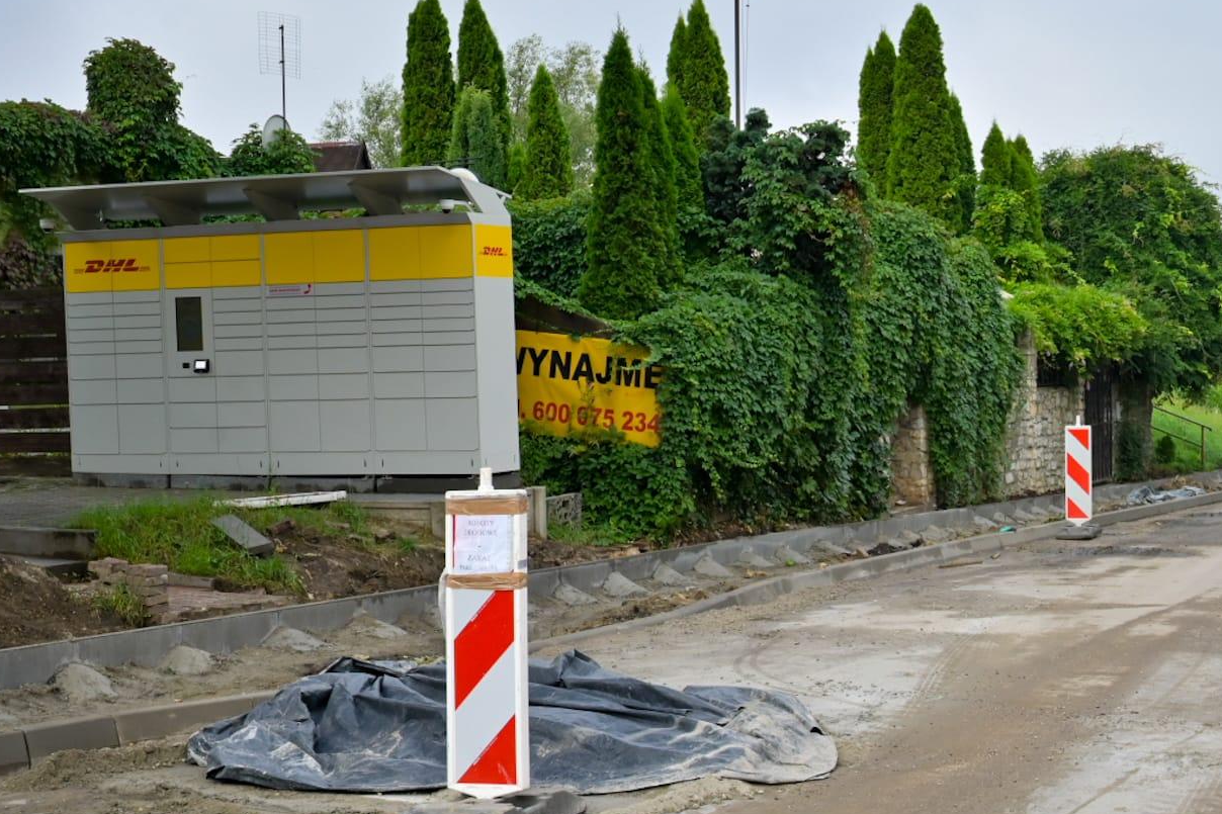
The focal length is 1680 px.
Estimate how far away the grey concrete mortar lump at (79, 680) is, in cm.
956.2
